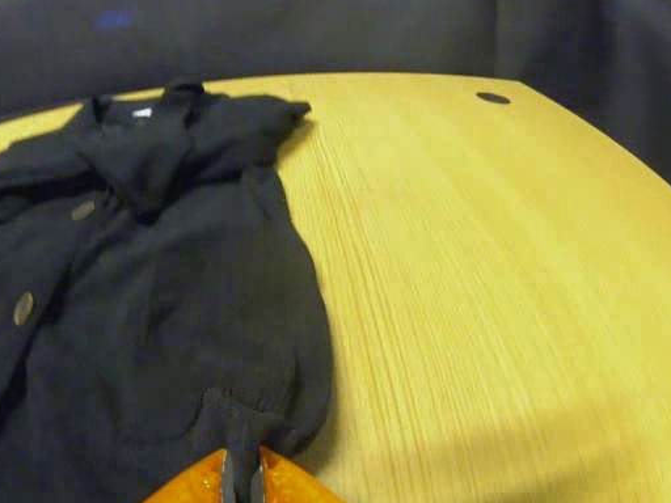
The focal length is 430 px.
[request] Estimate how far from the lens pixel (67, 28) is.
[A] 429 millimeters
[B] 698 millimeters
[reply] B
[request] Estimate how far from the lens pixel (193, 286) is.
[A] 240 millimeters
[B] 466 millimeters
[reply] A
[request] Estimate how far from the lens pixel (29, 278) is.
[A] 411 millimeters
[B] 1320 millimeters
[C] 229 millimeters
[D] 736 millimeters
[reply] C
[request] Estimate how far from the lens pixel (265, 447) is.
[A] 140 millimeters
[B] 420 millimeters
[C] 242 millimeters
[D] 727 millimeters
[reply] A
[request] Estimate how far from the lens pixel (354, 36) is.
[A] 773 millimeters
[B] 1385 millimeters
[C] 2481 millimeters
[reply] A
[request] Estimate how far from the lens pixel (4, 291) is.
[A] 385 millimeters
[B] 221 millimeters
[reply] B
